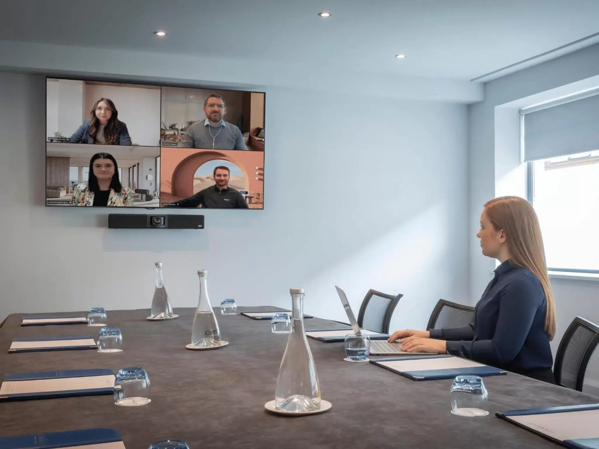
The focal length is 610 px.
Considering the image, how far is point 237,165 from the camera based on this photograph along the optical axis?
18.2ft

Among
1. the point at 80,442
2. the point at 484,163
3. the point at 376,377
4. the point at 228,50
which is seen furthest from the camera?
the point at 484,163

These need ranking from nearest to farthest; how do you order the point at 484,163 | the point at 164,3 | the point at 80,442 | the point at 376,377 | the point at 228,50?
the point at 80,442 → the point at 376,377 → the point at 164,3 → the point at 228,50 → the point at 484,163

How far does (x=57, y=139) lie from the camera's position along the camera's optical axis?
5.06 m

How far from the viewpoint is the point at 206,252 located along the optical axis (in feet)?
18.3

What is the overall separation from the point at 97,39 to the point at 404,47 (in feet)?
8.14

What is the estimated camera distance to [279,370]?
1387 mm

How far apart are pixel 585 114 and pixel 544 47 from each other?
0.72 m

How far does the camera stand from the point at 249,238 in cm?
571

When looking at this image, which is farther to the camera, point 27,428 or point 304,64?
point 304,64

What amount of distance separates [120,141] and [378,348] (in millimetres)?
3661

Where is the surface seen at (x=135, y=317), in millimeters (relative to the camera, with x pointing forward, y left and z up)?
(3182, 859, -490)

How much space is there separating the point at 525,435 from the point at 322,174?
479cm

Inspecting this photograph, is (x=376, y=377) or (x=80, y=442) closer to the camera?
(x=80, y=442)

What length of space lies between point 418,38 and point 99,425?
4176mm

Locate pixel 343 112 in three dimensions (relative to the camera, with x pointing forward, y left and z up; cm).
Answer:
(604, -44, 112)

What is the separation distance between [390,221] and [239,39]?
2.42 meters

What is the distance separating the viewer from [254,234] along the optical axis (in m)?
5.72

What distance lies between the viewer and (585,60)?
4961 millimetres

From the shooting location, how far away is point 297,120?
5.88 metres

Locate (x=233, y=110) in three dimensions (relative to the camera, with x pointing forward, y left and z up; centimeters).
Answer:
(553, 60, 104)

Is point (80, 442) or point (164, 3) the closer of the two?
point (80, 442)

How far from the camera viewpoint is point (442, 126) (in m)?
6.39
